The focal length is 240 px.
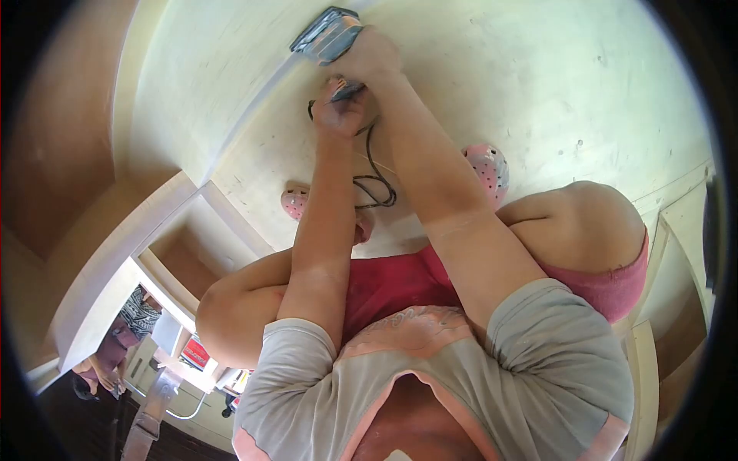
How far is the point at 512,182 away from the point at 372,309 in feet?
1.234

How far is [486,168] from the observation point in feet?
1.222

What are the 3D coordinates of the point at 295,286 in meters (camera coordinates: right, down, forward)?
(-0.087, 0.070, 0.300)

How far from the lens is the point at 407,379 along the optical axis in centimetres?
16.4

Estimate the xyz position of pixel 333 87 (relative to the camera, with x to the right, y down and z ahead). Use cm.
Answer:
(-4.6, -23.9, 33.4)

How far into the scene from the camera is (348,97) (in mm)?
356

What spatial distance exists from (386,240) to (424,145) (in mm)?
398

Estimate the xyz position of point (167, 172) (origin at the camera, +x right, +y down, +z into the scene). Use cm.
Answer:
(-70.2, -22.3, 62.1)

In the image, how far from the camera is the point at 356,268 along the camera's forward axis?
42.8 centimetres

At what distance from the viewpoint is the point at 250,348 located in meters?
0.244

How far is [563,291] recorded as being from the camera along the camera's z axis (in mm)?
123

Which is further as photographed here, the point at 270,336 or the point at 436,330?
the point at 270,336

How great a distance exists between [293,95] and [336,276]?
1.310 feet

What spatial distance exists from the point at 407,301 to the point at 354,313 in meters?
0.081

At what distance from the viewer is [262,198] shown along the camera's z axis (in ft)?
2.247

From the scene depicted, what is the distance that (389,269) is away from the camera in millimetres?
401

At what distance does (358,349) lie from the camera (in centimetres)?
23.3

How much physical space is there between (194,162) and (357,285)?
60.7 cm

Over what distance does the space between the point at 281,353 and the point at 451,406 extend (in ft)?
0.586
